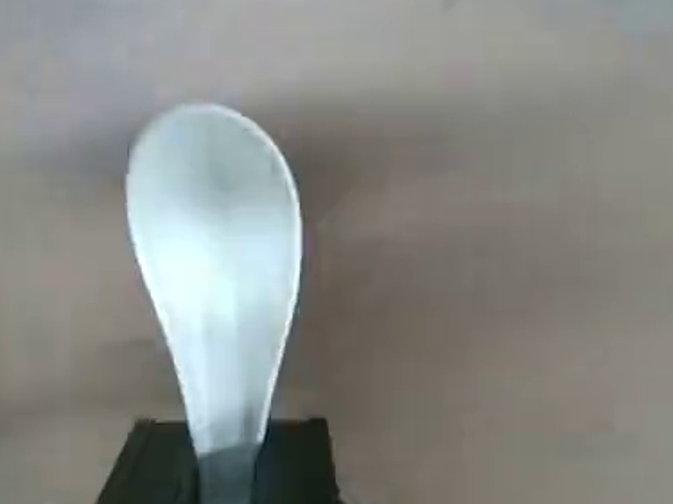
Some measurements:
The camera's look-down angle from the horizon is 74°.
